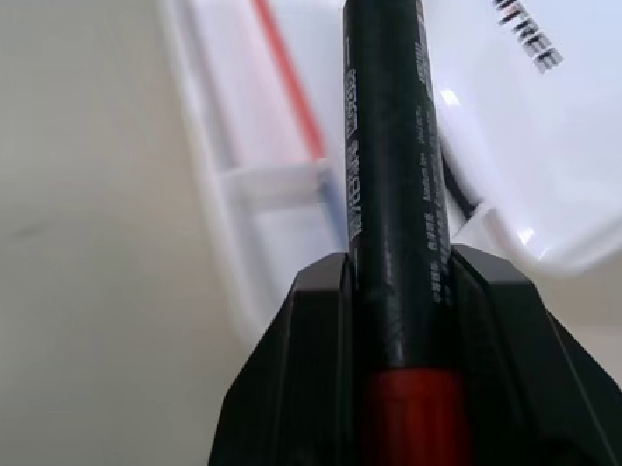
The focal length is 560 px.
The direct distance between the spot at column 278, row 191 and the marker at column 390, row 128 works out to 0.11 m.
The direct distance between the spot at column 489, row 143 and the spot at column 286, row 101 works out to 0.09 m.
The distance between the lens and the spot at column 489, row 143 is 0.22 m.
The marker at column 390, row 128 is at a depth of 0.10 m.
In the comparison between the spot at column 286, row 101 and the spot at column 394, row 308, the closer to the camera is the spot at column 394, row 308.
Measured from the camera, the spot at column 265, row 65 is 0.24 m away.
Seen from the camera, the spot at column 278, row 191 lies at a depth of 0.20 m.
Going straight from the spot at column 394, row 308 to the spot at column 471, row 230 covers 0.14 m.
